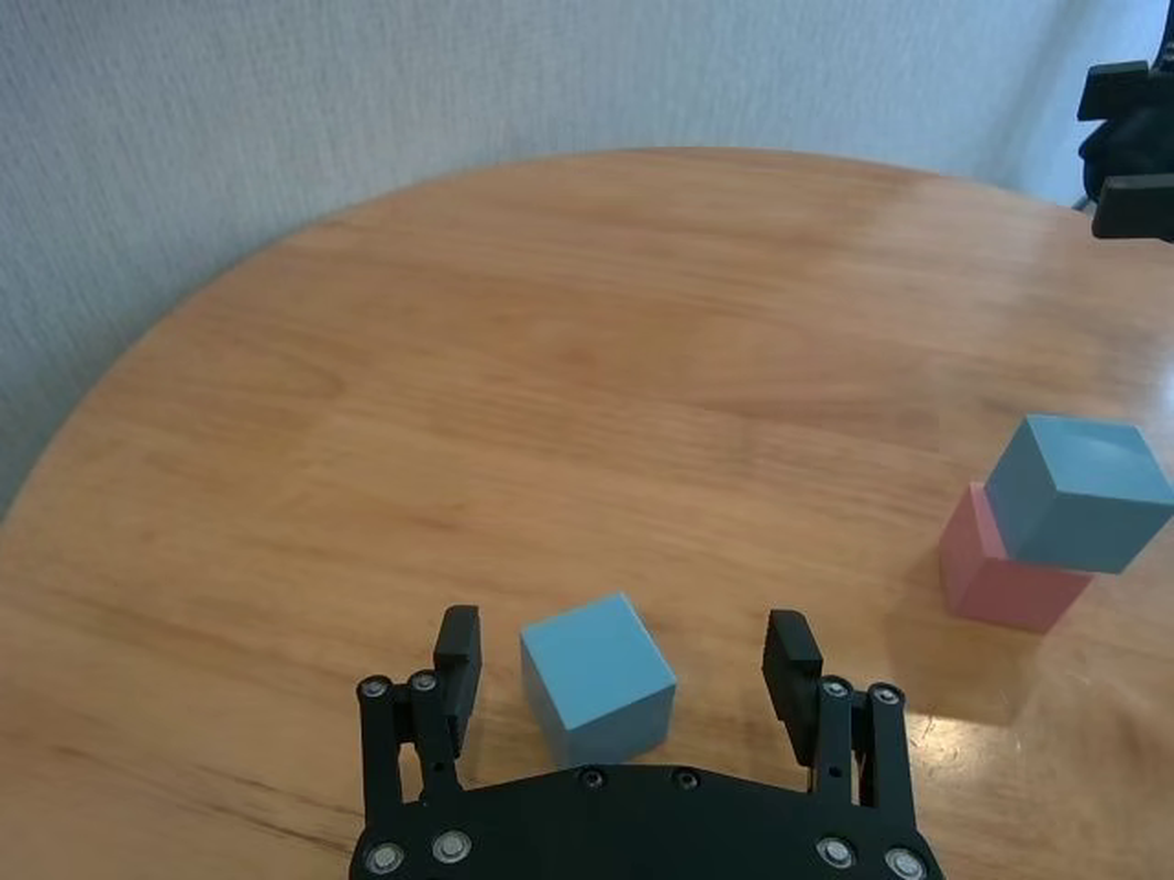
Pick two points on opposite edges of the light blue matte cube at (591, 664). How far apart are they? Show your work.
Real span ≈ 4.0 cm
Endpoints: (568, 612), (631, 755)
Span in pixels = √((631 - 568)² + (755 - 612)²) = 156 px
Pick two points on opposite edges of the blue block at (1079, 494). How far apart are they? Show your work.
Real span ≈ 4.1 cm
Endpoints: (1071, 567), (1088, 420)
Span in pixels = √((1088 - 1071)² + (567 - 420)²) = 148 px
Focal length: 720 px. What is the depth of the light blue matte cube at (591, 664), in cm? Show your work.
Depth = focal length × real span / span in pixels = 720 × 4.0 / 156 = 18.5 cm
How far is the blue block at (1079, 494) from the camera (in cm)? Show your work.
Depth = focal length × real span / span in pixels = 720 × 4.1 / 148 = 19.9 cm
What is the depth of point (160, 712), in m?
0.20
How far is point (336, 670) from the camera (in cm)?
20.7
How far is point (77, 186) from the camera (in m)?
0.33
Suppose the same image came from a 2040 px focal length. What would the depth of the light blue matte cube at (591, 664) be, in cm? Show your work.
Depth = focal length × real span / span in pixels = 2040 × 4.0 / 156 = 52.3 cm
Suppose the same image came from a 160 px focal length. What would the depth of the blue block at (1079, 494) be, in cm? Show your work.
Depth = focal length × real span / span in pixels = 160 × 4.1 / 148 = 4.4 cm
